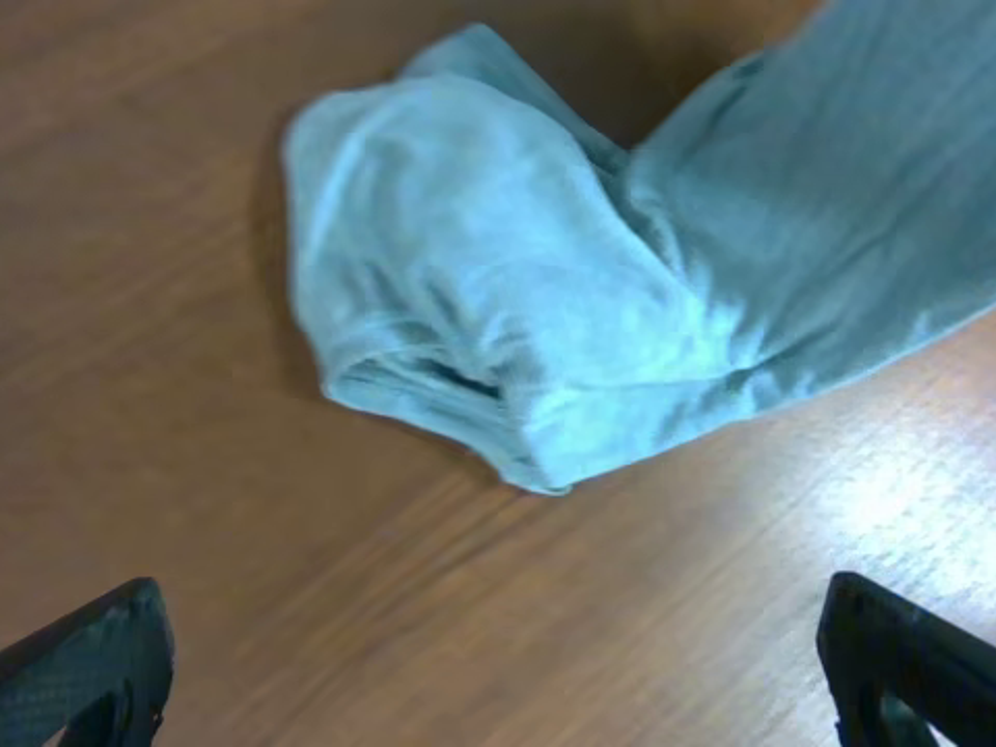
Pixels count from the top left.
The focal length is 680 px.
Compute the distance along the gripper's forward axis from the finger tips to the cloth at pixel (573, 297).
17.5 centimetres

In the left-right direction, how far is the cloth from the fingers?
right by 2.8 centimetres

